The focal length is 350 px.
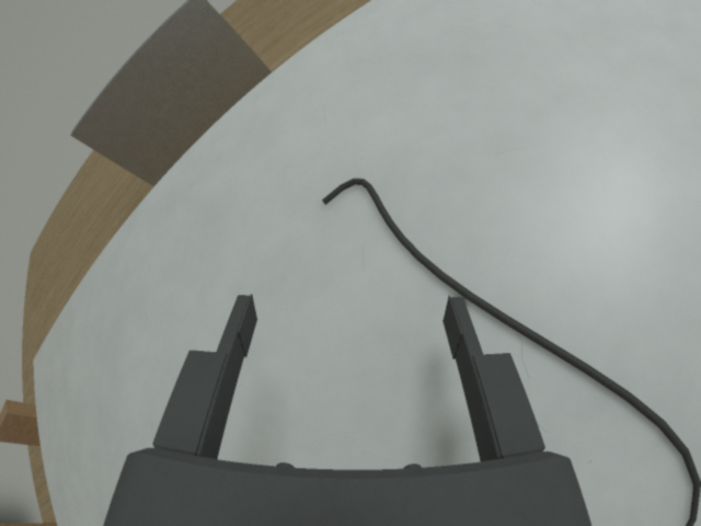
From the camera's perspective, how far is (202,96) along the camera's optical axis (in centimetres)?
147.3

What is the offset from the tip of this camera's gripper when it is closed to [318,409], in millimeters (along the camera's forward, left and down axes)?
(54, 22, 76)

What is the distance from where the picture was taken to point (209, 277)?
30.9 cm

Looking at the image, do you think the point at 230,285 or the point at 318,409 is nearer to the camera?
the point at 318,409

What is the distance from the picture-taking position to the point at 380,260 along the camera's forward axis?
23.9cm

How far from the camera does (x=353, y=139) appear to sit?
0.943 ft

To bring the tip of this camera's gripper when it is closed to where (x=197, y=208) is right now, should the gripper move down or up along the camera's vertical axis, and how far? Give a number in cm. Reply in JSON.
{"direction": "up", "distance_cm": 8.1}

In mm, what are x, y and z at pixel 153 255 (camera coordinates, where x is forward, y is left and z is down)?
(368, 229, -8)

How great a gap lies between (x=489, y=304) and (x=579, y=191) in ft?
0.321

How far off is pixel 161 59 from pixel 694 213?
1744 mm

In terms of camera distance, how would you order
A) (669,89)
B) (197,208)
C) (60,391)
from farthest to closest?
(60,391) → (197,208) → (669,89)

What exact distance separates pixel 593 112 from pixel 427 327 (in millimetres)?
200

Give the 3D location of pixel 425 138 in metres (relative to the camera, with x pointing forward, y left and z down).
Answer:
(0.256, -0.058, -0.096)

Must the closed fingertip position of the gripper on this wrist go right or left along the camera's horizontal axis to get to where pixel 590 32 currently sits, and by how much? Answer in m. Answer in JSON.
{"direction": "right", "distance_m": 0.218}

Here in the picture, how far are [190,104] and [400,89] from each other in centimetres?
156.8

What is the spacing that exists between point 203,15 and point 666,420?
1.757 metres

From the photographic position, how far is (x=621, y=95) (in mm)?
193

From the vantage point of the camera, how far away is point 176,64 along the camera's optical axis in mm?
1281

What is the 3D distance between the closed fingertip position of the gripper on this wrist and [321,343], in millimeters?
79

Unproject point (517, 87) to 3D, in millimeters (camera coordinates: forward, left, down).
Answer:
(235, -133, -140)

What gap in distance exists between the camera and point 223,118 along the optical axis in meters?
0.397

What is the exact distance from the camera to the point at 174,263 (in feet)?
1.124

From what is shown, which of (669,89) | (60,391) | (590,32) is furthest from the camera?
(60,391)

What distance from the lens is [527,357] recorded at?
17.8cm

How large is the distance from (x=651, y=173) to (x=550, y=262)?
10.2cm

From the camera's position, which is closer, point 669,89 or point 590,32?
point 669,89

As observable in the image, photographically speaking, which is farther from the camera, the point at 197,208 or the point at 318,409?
the point at 197,208
